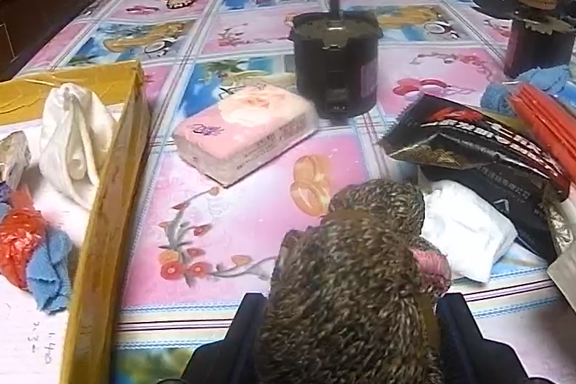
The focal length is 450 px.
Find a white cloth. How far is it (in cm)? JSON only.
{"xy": [77, 120], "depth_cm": 21.7}
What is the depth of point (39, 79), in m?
0.275
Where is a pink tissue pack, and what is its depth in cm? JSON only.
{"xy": [259, 120], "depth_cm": 26.1}
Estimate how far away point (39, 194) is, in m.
0.232
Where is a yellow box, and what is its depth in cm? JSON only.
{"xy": [4, 104], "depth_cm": 27.2}
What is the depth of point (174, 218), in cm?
23.1
